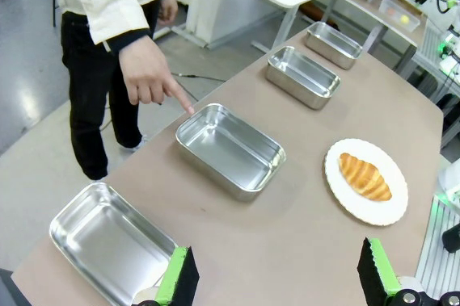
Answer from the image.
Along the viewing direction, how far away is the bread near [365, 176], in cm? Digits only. 59.5
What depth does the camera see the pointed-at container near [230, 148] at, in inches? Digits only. 22.7
